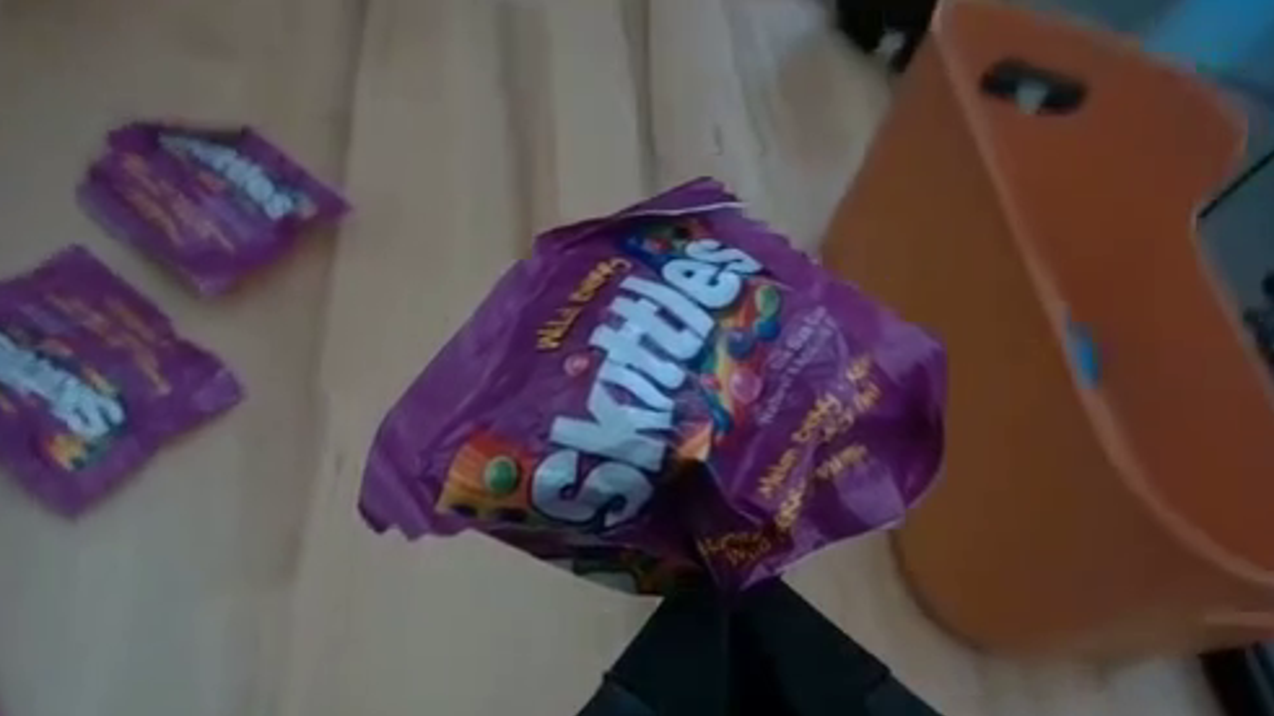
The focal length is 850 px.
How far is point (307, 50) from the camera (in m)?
0.376
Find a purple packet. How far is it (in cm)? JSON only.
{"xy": [655, 403], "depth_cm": 9.4}
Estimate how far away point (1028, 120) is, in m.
0.410
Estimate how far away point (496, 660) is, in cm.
26.9
